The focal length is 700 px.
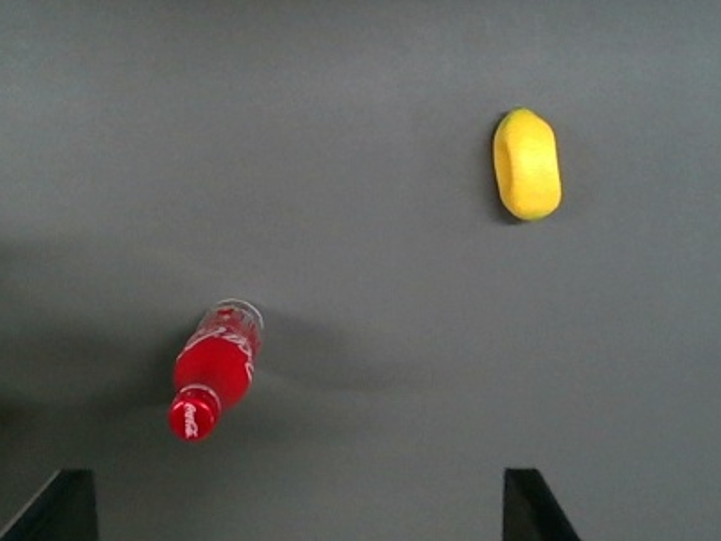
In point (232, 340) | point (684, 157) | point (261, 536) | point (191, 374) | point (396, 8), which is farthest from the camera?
point (261, 536)

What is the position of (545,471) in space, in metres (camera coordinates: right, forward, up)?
(0.163, 0.624, -0.178)

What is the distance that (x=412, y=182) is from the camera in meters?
0.567

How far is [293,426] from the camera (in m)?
0.604

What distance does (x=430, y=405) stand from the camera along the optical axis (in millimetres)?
606

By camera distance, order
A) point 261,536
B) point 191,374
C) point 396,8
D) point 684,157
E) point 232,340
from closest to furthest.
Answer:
point 191,374, point 232,340, point 396,8, point 684,157, point 261,536

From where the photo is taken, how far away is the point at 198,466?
23.90 inches

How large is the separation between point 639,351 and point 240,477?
14.29 inches

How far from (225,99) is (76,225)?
0.529ft

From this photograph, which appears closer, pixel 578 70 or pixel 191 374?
pixel 191 374

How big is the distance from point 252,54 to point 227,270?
17.6cm

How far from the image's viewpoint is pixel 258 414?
600mm

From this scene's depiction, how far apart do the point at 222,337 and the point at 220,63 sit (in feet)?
0.720

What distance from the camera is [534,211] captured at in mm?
535

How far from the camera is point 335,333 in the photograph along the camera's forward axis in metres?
0.589

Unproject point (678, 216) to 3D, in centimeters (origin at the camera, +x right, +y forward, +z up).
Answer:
(26.5, 58.4, 4.5)

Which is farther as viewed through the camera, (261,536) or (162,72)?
(261,536)

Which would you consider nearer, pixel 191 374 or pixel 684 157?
pixel 191 374

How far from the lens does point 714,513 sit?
64.0 centimetres

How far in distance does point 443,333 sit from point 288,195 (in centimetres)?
17.5

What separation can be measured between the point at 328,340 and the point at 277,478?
0.134 metres

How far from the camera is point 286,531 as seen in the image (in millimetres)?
623

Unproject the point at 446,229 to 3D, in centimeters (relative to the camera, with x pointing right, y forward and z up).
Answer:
(7.1, 57.6, 3.5)
